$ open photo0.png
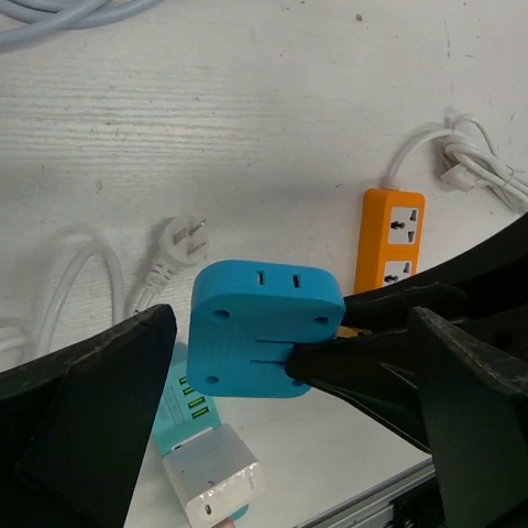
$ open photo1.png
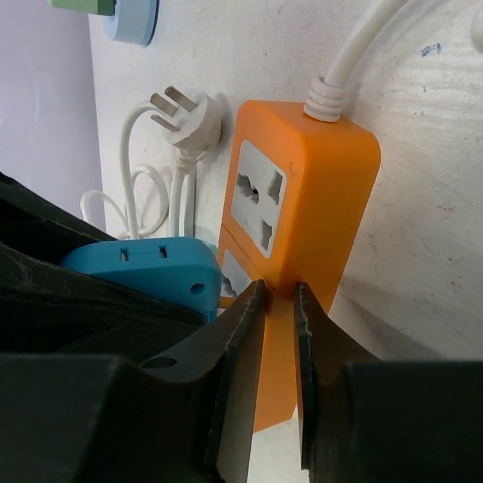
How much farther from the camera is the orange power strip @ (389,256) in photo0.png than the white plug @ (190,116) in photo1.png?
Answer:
17.7 centimeters
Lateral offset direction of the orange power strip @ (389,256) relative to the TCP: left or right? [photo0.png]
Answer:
right
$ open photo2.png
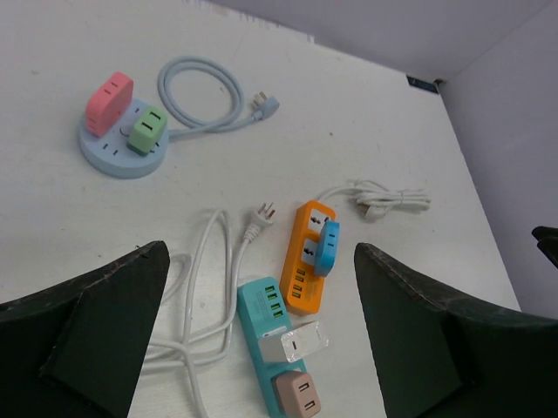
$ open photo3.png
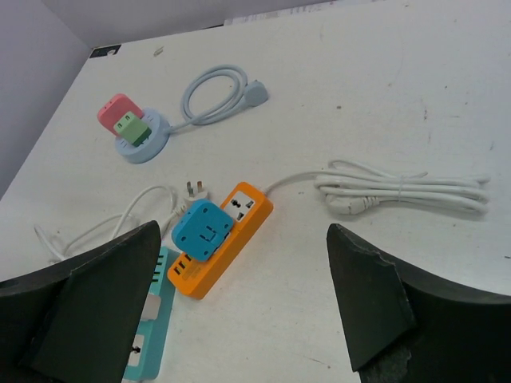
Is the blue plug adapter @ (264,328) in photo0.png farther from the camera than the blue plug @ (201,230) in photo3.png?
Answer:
nope
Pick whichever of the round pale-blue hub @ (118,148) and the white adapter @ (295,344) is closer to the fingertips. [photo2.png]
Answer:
the white adapter
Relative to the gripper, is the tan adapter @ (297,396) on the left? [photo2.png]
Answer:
nope
